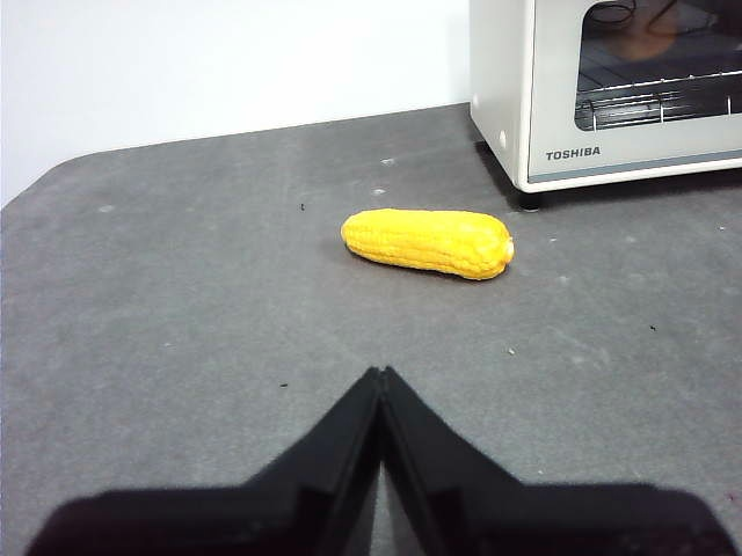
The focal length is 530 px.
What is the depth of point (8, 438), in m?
0.298
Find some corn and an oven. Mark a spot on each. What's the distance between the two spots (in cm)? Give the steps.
Corn: pixel (427, 243), depth ≈ 36.7 cm
Oven: pixel (625, 88), depth ≈ 37.8 cm
Gap across the image ≈ 18.1 cm
Depth gap = 37.8 - 36.7 = 1.1 cm
Distance = √(gap across the image² + depth gap²) = √(18.1² + 1.1²) = 18.1 cm
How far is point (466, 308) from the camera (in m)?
0.348
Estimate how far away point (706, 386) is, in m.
0.270
